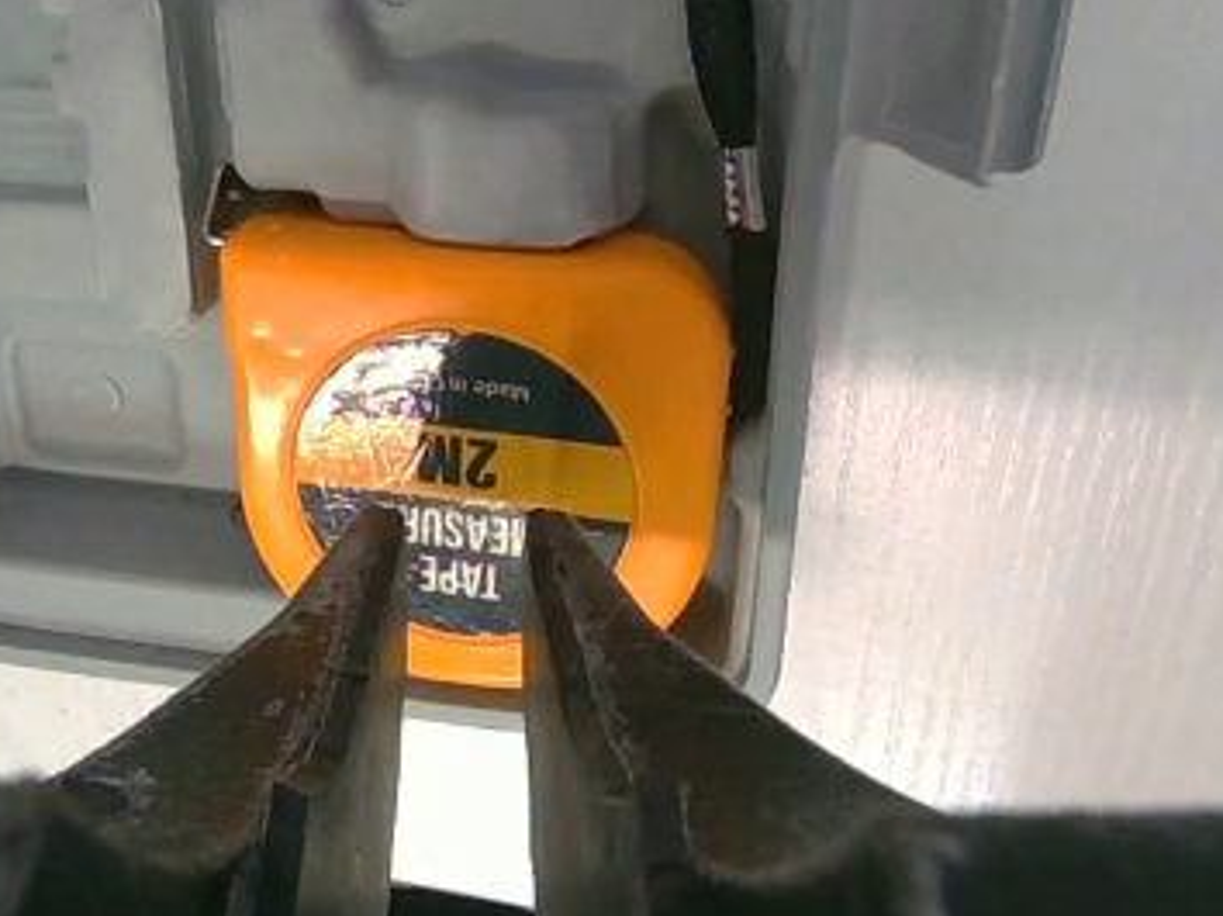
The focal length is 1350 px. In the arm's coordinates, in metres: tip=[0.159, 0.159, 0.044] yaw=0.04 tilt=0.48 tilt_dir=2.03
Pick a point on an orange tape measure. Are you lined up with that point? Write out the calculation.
Orange tape measure: pixel (468, 430)
Going straight down, the gripper lands at: (477, 486)
Error right in the image ~ -0.001 m
Error up in the image ~ 0.007 m
Image right, in the arm's axes = (cos(yaw), sin(yaw)) = (cos(0.04), sin(0.04)) = (0.999, 0.040)
Image up, in the arm's axes = (-sin(yaw), cos(yaw)) = (-0.040, 0.999)
Move = error right * image right + error up * image up = -0.001 * (0.999, 0.040) + 0.007 * (-0.040, 0.999) = (-0.001, 0.007) m
Goal = tip + move = (0.159, 0.159) + (-0.001, 0.007) = (0.158, 0.166) m
Distance to move = sqrt((-0.001)**2 + 0.007**2) = 0.007 m
Lined up (within 0.02 m)? 0.007 < 0.02, so yes
